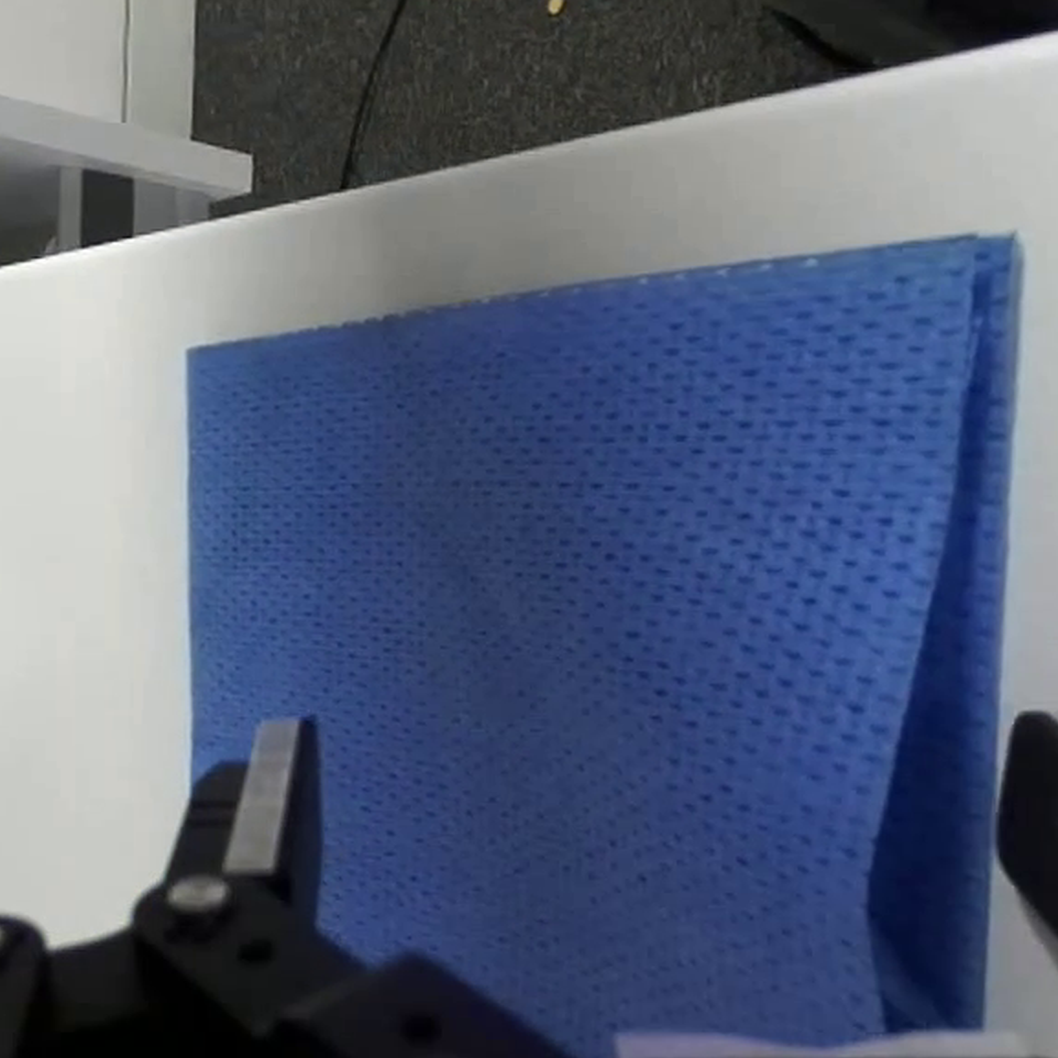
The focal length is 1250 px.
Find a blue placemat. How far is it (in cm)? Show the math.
Position in the image: (602, 512)
Edge pixels: (599, 284), (617, 1030)
Size in pixels = sqrt((617 - 599)^2 + (1030 - 284)^2) = 746 px
Real size: about 12.3 cm
Distance = focal length * real size / size in pixels = 1250 * 12.3 / 746 = 20.6 cm
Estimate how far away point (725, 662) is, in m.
0.190
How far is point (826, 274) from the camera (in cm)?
17.7
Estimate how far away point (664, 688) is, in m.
0.198
